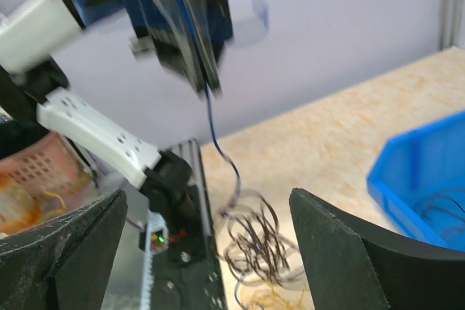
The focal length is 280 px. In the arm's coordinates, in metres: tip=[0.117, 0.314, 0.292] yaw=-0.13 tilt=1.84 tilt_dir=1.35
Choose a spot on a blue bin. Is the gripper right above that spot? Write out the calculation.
Blue bin: at (431, 174)
Going straight down, the gripper lands: below the image
Offset right in the image ~ 0.261 m
Offset up in the image ~ 0.214 m
Image right, in the arm's axes = (cos(yaw), sin(yaw)) = (cos(-0.13), sin(-0.13)) = (0.992, -0.130)
Image up, in the arm's axes = (-sin(yaw), cos(yaw)) = (0.130, 0.992)
Move = offset right * image right + offset up * image up = 0.261 * (0.992, -0.130) + 0.214 * (0.130, 0.992) = (0.287, 0.178) m
Goal = tip + move = (0.117, 0.314) + (0.287, 0.178) = (0.404, 0.492) m
Distance to move = sqrt(0.287**2 + 0.178**2) = 0.338 m
Lined up (within 0.02 m)? 0.338 >= 0.02, so no
